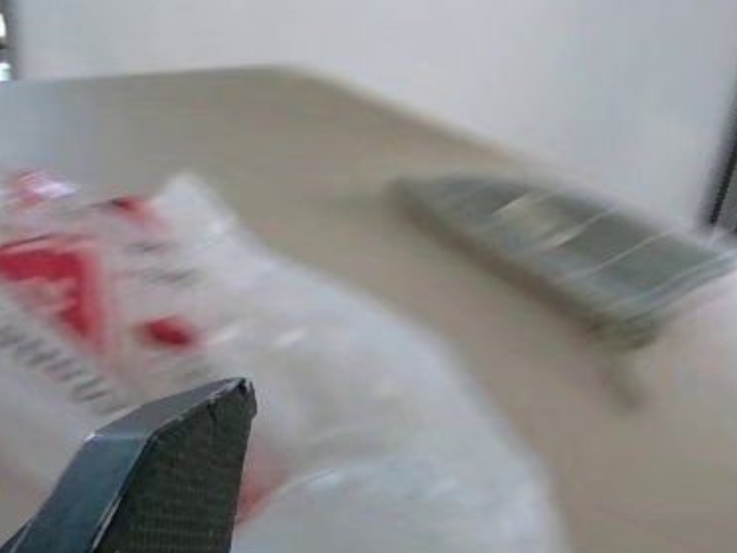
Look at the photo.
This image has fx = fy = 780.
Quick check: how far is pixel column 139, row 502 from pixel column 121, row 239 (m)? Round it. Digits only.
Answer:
0.28
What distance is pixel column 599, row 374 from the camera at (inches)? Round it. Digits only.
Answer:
14
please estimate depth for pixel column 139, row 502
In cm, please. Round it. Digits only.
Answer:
7
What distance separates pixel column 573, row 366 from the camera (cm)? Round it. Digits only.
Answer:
36
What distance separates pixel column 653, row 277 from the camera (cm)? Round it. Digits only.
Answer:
39
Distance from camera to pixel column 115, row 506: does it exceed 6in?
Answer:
no
